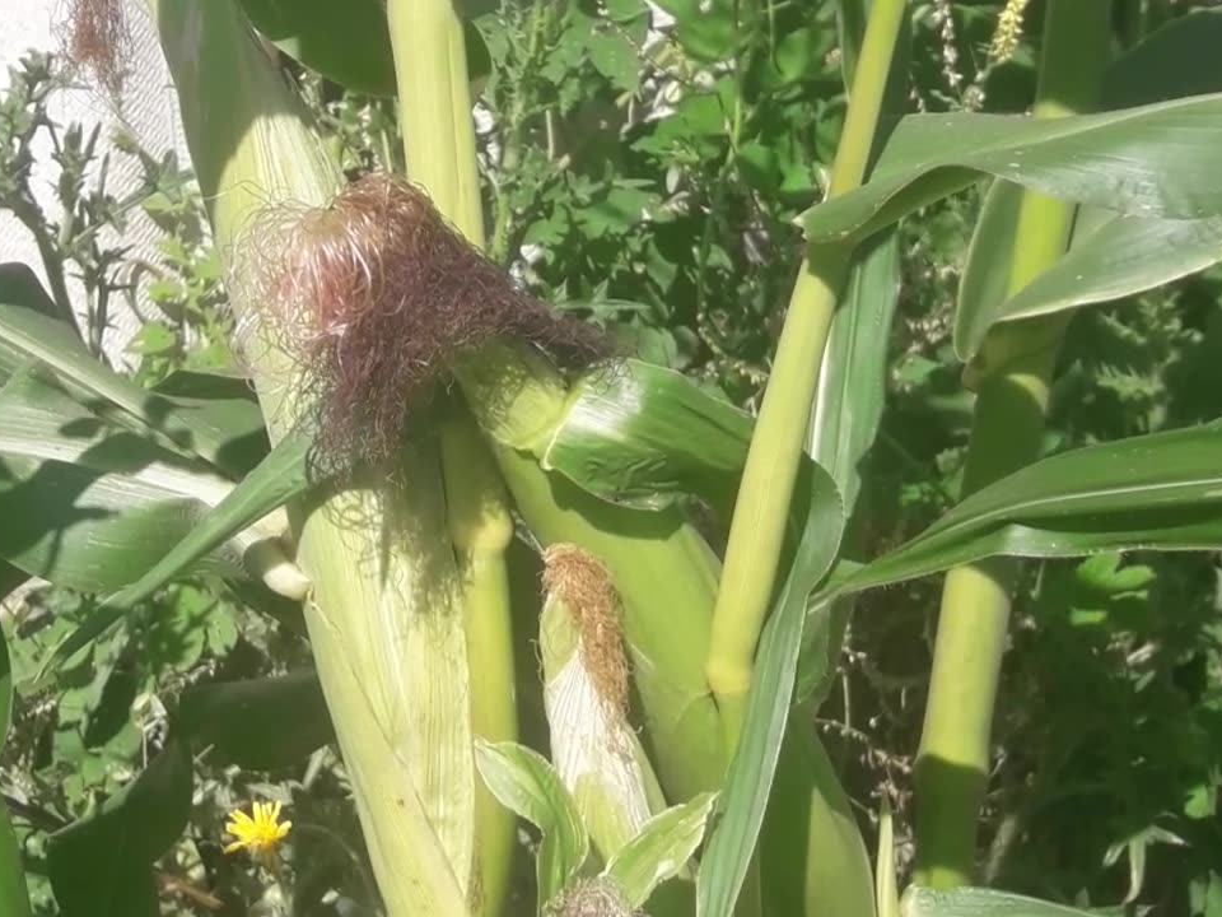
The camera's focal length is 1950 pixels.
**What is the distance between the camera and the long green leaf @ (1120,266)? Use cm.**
roughly 68.3 cm

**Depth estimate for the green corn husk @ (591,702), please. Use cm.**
roughly 65.3 cm

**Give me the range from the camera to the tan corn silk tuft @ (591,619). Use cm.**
roughly 64.9 cm

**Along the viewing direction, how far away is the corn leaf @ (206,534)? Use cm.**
roughly 63.3 cm

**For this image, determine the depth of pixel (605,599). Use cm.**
roughly 65.4 cm

